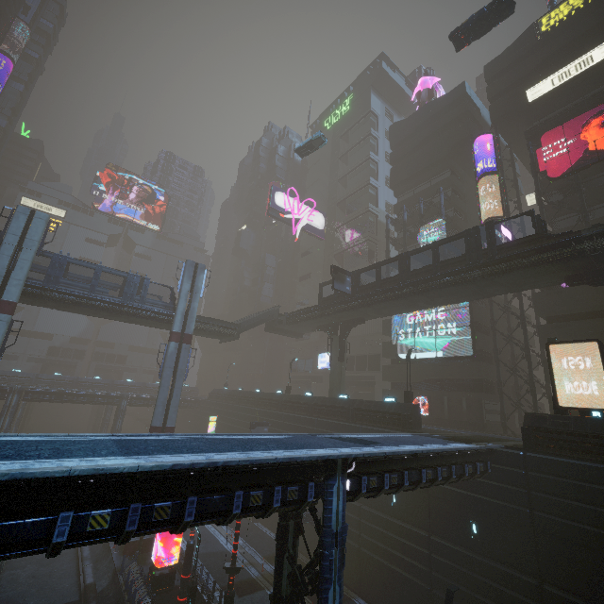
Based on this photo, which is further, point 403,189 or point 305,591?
point 403,189

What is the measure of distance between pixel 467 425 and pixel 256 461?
92.2 ft

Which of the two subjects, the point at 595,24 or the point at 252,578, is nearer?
the point at 252,578

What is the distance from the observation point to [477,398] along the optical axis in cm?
2922

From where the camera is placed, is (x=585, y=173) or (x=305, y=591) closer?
(x=305, y=591)

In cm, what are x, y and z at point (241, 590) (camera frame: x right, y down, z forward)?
(-448, 2124, 2225)

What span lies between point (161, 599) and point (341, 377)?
77.2 ft

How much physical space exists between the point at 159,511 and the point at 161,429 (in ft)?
78.9

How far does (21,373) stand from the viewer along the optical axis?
5347cm

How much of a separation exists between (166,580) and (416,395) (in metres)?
27.5

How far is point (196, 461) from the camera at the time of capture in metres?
7.69

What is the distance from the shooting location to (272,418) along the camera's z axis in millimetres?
37406

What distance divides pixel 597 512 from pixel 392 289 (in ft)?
60.3

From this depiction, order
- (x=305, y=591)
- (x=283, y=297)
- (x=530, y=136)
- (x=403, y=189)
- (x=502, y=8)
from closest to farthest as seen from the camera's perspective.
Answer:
(x=305, y=591) → (x=502, y=8) → (x=530, y=136) → (x=403, y=189) → (x=283, y=297)

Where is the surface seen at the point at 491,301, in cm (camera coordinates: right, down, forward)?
(1940, -5, 3097)

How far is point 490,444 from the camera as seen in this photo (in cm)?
1823

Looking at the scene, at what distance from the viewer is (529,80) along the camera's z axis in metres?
32.8

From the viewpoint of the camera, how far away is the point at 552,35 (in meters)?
32.6

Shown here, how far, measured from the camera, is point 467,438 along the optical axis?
2072 centimetres

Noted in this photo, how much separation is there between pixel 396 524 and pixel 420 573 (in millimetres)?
2790

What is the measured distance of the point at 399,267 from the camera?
27859 mm

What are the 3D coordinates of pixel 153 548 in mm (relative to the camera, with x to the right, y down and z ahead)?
(-13220, 21949, 26859)

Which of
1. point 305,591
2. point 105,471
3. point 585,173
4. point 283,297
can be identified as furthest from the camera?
point 283,297
